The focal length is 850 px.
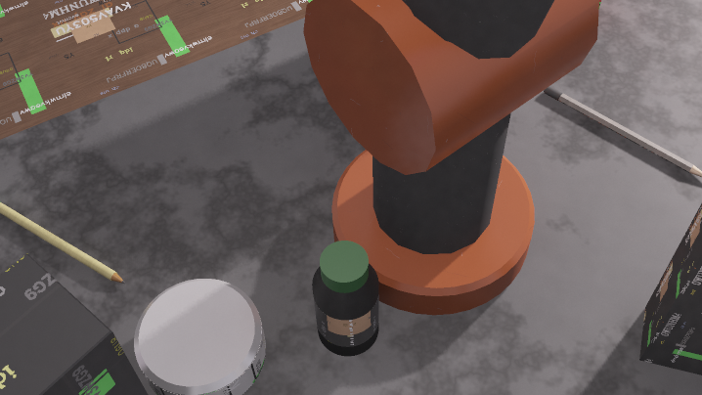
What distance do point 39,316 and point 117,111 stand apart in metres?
0.345

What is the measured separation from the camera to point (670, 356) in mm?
561

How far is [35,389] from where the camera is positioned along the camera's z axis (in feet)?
1.246

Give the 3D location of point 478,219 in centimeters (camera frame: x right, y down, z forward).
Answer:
(8.4, 1.5, 56.9)

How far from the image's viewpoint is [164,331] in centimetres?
55.8

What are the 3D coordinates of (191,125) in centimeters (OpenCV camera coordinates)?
(-13.3, -6.0, 70.6)

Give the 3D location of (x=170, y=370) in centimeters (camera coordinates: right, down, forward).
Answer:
(-11.5, 11.1, 54.2)

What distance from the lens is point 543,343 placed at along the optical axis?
585 millimetres

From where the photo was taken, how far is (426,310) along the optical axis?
591 mm

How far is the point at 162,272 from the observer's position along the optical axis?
24.61 inches

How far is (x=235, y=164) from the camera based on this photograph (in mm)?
681

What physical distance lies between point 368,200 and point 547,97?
199 mm

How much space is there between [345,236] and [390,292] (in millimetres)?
51

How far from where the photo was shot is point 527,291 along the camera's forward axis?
1.997 feet

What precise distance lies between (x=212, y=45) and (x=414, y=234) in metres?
1.485

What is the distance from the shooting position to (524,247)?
0.592 metres
